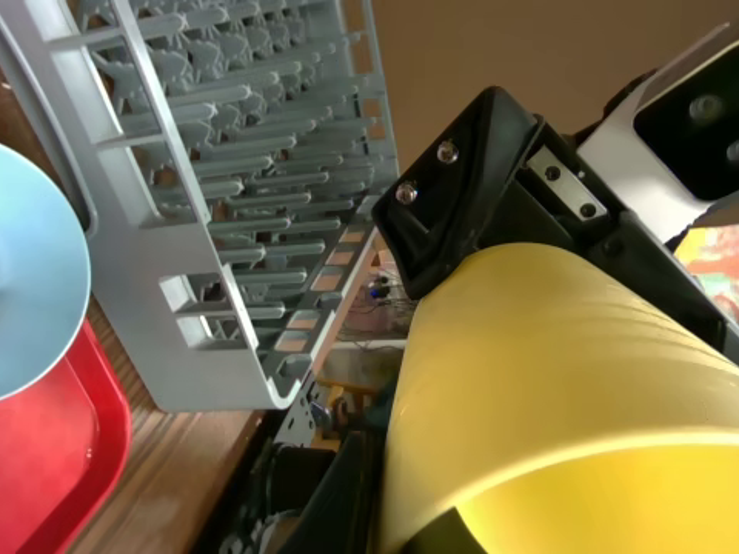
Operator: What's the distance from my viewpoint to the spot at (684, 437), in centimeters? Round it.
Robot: around 5cm
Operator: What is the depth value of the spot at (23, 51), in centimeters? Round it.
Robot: around 26cm
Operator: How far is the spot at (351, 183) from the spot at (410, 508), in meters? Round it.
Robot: around 0.63m
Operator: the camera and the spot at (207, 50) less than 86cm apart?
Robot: yes
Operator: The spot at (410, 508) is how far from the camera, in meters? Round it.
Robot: around 0.06m
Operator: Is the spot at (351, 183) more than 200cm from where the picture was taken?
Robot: no
